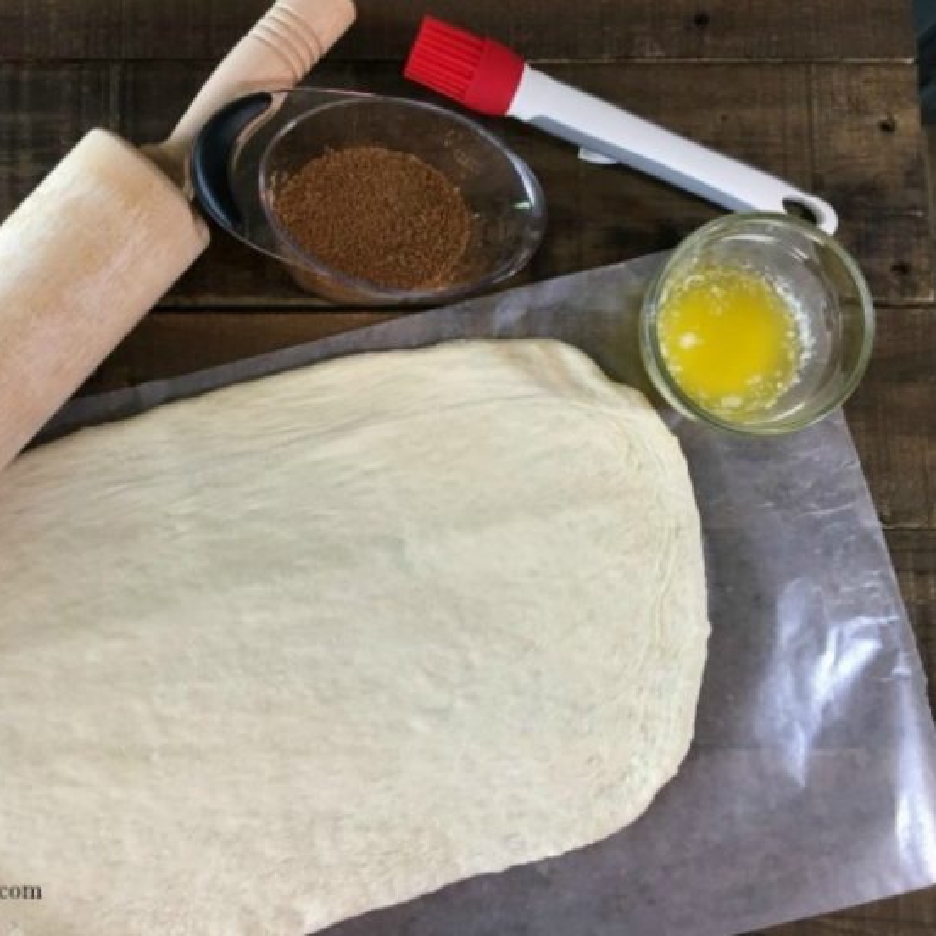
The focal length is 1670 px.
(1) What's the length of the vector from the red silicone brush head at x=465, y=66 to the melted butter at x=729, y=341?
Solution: 16.7 cm
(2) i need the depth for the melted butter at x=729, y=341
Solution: 73.3 cm
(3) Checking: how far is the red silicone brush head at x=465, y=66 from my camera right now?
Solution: 73.4 cm
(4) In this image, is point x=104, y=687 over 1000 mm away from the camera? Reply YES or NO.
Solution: NO
